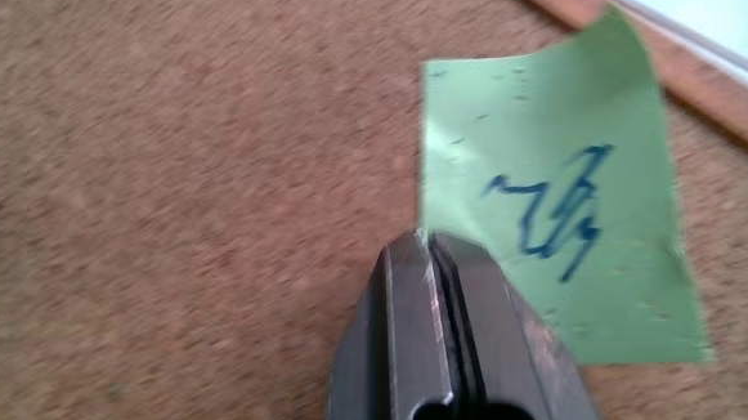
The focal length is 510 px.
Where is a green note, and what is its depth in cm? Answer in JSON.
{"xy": [546, 162], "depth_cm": 11.2}
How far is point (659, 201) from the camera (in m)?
0.11
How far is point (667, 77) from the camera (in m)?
0.14
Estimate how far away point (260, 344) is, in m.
0.10
